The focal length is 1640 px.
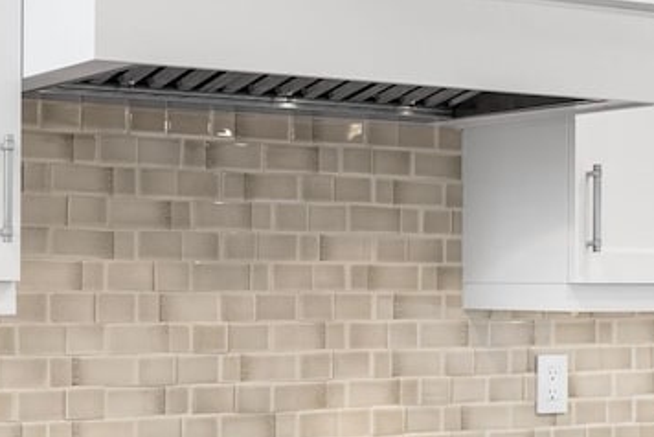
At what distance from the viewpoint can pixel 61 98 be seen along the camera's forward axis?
2.83 meters

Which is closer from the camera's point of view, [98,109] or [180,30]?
[180,30]

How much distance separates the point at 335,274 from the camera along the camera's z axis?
3.14 m

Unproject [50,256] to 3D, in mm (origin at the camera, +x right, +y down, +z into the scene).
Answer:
(-479, 65, 2840)

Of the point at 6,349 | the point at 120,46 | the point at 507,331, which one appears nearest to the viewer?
the point at 120,46

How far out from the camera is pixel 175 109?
9.73 ft

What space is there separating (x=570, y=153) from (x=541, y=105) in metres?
0.14

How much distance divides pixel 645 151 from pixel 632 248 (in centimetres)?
19

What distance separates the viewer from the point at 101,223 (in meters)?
2.89

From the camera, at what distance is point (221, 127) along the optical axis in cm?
302

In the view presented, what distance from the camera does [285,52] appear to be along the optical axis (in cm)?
249

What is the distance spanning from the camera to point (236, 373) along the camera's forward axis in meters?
3.03

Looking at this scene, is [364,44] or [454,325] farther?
[454,325]

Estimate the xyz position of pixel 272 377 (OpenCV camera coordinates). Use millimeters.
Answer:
(-102, 298, 3068)

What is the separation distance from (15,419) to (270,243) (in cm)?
58

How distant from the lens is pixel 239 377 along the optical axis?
3.04 meters

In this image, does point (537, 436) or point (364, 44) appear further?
point (537, 436)

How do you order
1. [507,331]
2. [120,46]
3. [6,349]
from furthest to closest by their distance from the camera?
[507,331] > [6,349] > [120,46]

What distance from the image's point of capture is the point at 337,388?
3.14 metres

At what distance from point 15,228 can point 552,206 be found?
1.09 metres

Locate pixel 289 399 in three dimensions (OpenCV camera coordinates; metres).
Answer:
(-0.07, 0.34, 3.09)

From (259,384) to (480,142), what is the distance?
662mm

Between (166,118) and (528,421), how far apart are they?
1.02m
